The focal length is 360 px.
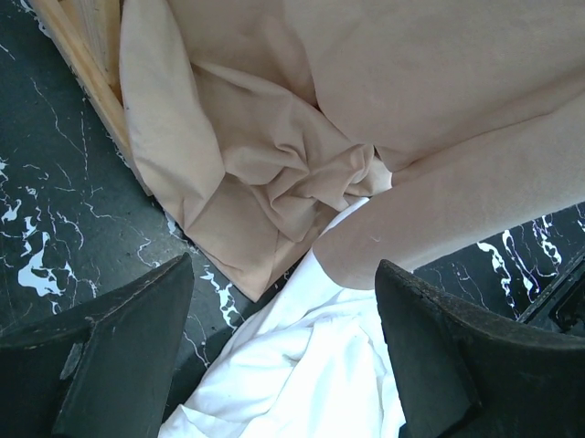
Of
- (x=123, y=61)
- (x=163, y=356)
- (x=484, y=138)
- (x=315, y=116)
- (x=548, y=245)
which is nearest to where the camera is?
(x=163, y=356)

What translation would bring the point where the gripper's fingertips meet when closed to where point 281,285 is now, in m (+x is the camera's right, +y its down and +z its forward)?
(-0.003, 0.049, 0.235)

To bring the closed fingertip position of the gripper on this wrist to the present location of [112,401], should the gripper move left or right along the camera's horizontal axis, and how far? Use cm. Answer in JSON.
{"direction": "left", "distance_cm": 3.8}

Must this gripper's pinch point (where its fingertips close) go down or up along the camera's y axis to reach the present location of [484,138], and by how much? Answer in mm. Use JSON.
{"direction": "up", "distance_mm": 60}

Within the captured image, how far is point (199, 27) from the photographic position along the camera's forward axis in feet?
0.86

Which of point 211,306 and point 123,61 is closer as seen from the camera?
point 123,61

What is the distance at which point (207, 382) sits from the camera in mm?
292

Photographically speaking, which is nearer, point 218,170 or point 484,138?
point 484,138

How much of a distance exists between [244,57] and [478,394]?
283 mm

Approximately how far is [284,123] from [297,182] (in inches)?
2.78

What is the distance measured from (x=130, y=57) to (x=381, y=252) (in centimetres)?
21.5

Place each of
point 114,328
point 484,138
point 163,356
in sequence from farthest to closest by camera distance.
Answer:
point 484,138 > point 163,356 > point 114,328

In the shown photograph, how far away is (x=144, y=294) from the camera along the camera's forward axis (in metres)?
0.10

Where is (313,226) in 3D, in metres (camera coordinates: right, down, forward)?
(0.030, 0.006, 0.388)

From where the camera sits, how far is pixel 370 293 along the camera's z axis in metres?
0.39

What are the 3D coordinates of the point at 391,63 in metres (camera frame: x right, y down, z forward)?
(0.056, -0.084, 0.190)

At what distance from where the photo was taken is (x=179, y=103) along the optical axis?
0.888 feet

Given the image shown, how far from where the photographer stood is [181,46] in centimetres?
25.4

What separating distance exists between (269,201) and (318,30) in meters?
0.19

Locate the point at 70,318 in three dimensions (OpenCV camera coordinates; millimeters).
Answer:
(-50, 23, 83)

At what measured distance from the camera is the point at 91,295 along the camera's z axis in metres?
0.32

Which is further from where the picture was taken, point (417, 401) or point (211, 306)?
point (211, 306)

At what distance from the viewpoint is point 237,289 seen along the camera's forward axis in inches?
14.48

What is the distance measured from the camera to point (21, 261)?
0.31m

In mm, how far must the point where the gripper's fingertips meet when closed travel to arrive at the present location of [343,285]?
110

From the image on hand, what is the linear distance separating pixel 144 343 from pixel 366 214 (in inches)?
6.27

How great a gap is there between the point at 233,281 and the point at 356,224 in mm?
176
